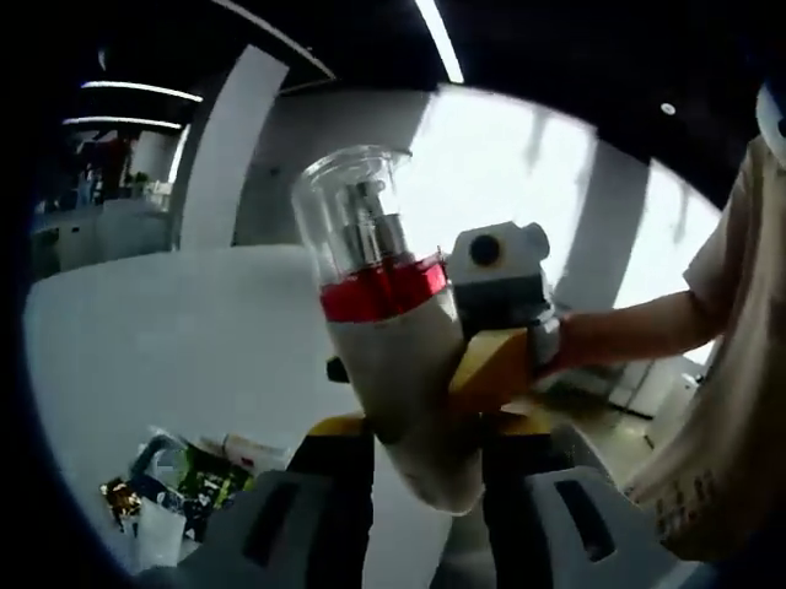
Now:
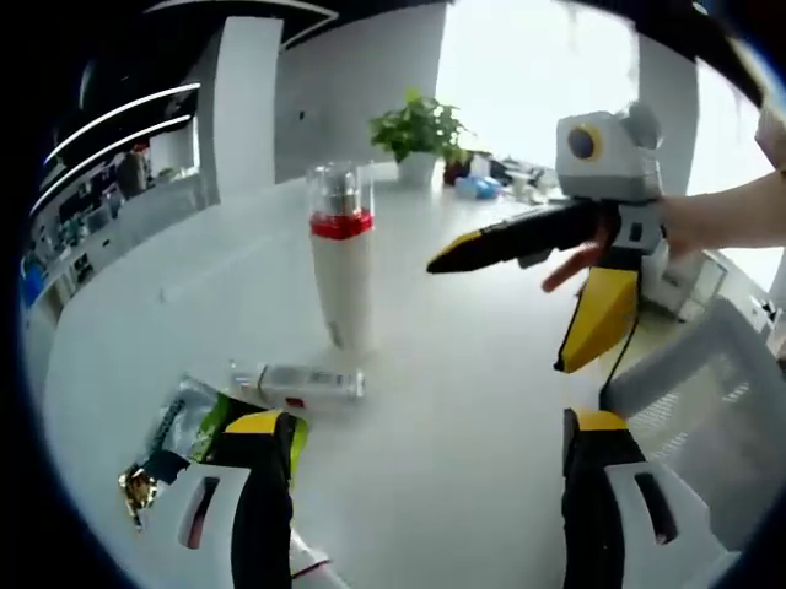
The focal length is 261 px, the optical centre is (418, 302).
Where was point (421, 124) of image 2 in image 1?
hidden
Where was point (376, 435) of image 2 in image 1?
hidden
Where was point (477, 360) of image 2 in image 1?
hidden
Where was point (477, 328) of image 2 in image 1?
hidden
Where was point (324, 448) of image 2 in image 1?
hidden
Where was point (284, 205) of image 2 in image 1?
[240, 279]
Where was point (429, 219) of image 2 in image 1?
hidden
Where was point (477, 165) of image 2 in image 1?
hidden
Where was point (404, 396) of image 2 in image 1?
hidden
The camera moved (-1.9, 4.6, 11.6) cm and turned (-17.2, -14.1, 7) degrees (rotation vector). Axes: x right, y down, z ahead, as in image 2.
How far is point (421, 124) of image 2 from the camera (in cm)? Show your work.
In image 1: hidden, so can't triangulate
Depth ≈ 74.4 cm
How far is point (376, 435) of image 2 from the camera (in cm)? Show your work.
In image 1: hidden, so can't triangulate
Depth ≈ 17.4 cm
